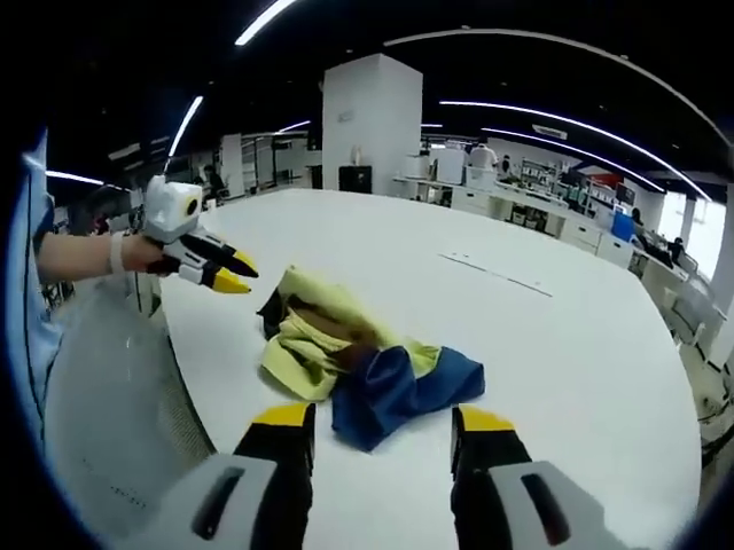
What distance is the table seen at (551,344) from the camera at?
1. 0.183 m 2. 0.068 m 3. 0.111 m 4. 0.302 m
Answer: 4
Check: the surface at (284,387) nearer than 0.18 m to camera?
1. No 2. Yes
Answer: 1
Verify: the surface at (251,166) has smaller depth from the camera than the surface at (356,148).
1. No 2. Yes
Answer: 1
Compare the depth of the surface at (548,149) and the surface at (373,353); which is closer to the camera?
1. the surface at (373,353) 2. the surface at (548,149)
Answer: 1
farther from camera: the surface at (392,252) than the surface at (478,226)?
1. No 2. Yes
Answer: 1
